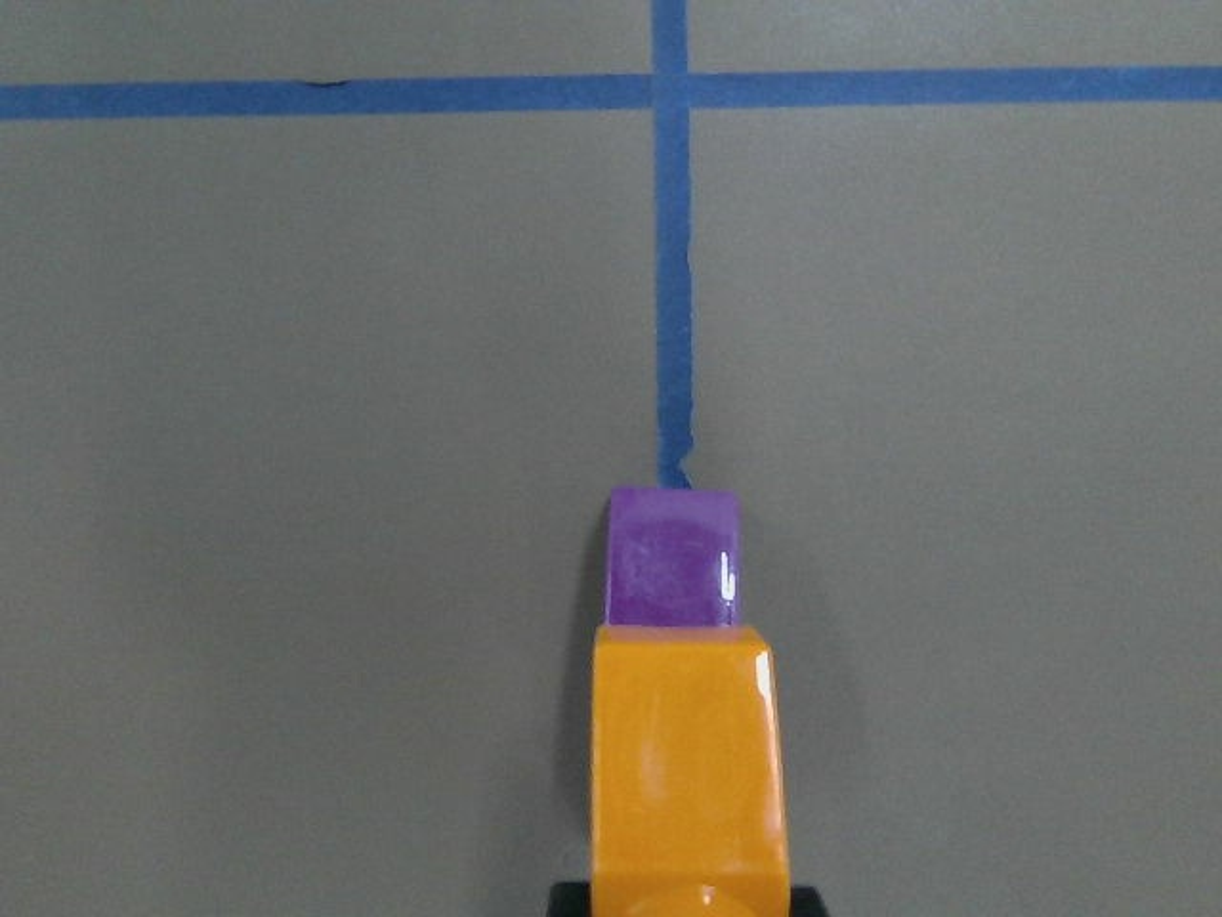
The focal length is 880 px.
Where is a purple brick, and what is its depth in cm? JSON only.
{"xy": [673, 558], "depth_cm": 19.9}
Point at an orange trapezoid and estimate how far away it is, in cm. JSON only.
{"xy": [688, 767], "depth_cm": 14.7}
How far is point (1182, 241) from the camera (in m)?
0.236
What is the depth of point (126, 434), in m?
0.235
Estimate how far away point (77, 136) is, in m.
0.241
